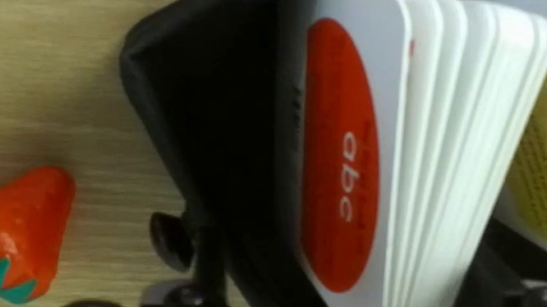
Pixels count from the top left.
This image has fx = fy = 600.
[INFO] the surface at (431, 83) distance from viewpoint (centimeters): 13.4
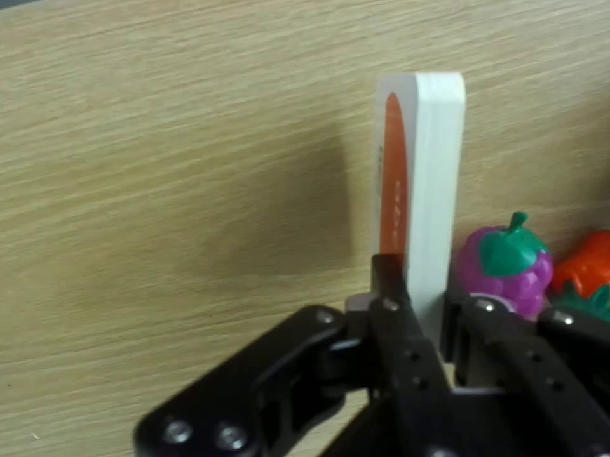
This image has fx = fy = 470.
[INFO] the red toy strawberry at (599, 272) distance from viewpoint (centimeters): 22.9
